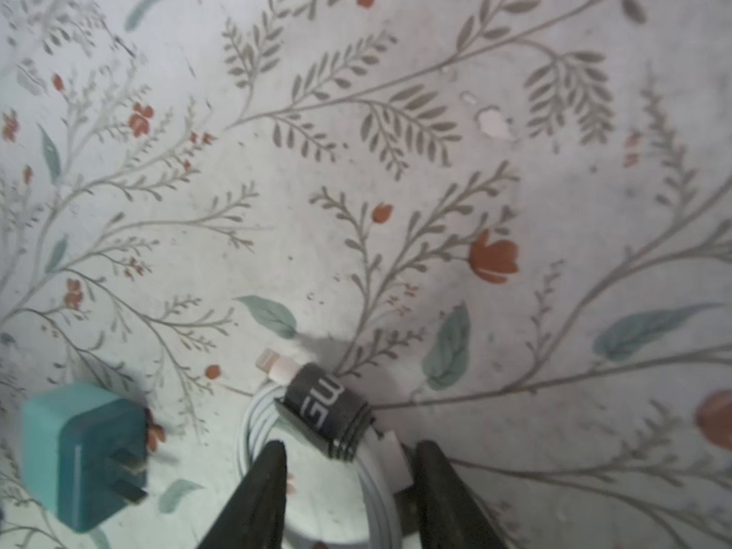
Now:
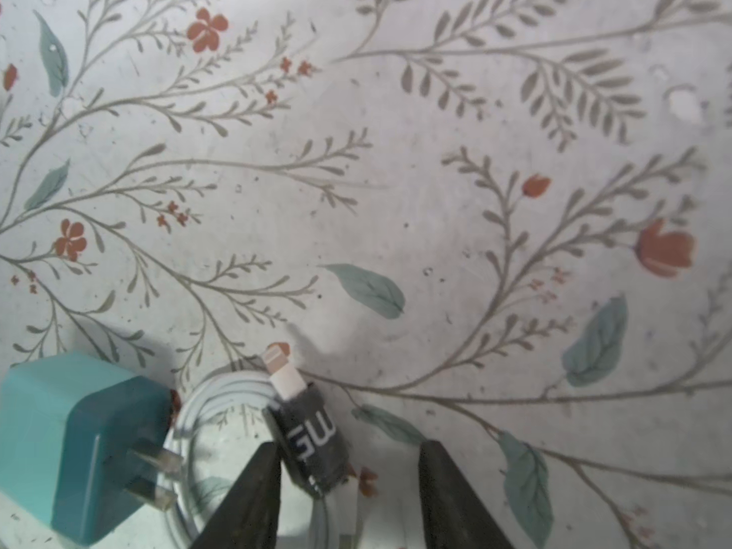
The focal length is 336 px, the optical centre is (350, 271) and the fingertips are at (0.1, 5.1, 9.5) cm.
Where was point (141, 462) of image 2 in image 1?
[119, 467]
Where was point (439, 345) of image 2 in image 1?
[325, 360]
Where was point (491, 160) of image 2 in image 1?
[345, 195]
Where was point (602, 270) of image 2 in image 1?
[444, 282]
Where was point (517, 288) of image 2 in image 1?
[378, 304]
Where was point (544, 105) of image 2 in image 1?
[380, 142]
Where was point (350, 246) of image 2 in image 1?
[253, 280]
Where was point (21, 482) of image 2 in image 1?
[37, 485]
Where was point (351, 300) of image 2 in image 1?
[258, 326]
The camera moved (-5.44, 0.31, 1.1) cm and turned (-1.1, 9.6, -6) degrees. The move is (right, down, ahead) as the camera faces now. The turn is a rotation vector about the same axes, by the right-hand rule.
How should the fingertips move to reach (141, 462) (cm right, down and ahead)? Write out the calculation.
In image 1: (119, 467)
Lens distortion: small
Corrected for the turn = (119, 467) rotated by (1.1, -9.6, 6) degrees = (5, 456)
Parallax in x = 5 - 141 = -136 px
Pixels from centre = 5 - 350 = -345 px
Depth = (focal length · move right - pixels from centre · move ahead) / parallax = (336 · (-5.44) - (-345) · 1.1) / (-136) = (-1827.84 - (-379.5)) / (-136) = -1448.34 / (-136) = 10.6 cm
Right of the camera ≈ -6.6 cm
Down from the camera ≈ 5.6 cm
From the fingertips = (right, down, depth) - fingertips = (-6.6, 5.6, 10.6) - (0.1, 5.1, 9.5) = (-6.7, 0.5, 1.1) cm
Between the fingers? no
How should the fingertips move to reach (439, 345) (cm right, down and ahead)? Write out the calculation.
In image 1: (325, 360)
Lens distortion: small
Corrected for the turn = (325, 360) rotated by (1.1, -9.6, 6) degrees = (258, 349)
Parallax in x = 258 - 439 = -181 px
Pixels from centre = 258 - 350 = -92 px
Depth = (focal length · move right - pixels from centre · move ahead) / parallax = (336 · (-5.44) - (-92) · 1.1) / (-181) = (-1827.84 - (-101.2)) / (-181) = -1726.64 / (-181) = 9.5 cm
Right of the camera = (x - centre x) · depth / focal length = (439 - 350) · 9.5 / 336 = 2.5 cm
Down from the camera = (y - centre y) · depth / focal length = (345 - 271) · 9.5 / 336 = 2.1 cm
From the fingertips = (right, down, depth) - fingertips = (2.5, 2.1, 9.5) - (0.1, 5.1, 9.5) = (2.4, -3.0, 0.0) cm
Between the fingers? no
